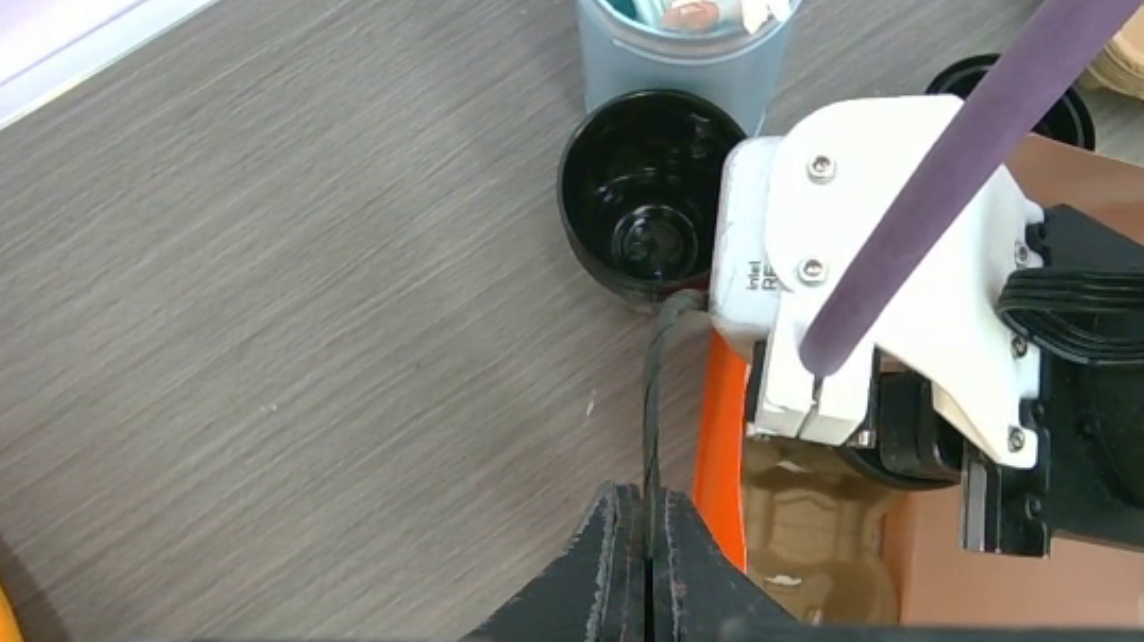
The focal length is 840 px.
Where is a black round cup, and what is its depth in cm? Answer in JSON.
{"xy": [651, 194], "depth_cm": 43.7}
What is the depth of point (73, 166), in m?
0.479
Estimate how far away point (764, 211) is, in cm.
15.6
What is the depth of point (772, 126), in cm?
49.4
